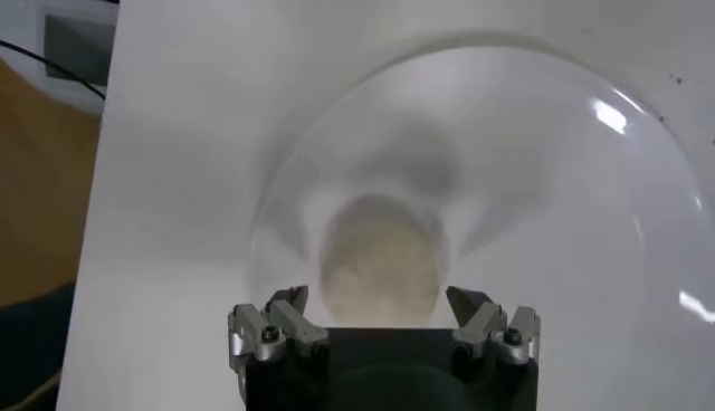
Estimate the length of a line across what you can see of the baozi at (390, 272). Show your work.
True size: about 8.1 cm
Opposite edges: (322, 272), (437, 272)
Apparent size = 437 - 322 = 115 px
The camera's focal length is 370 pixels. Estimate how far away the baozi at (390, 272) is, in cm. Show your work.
Distance from the camera = focal length * true size / apparent size = 370 * 8.1 / 115 = 26.1 cm
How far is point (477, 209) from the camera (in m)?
0.26
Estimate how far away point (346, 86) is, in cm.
26.0
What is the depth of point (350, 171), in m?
0.25
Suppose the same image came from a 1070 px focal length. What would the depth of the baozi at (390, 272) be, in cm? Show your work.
Distance from the camera = focal length * true size / apparent size = 1070 * 8.1 / 115 = 75.4 cm
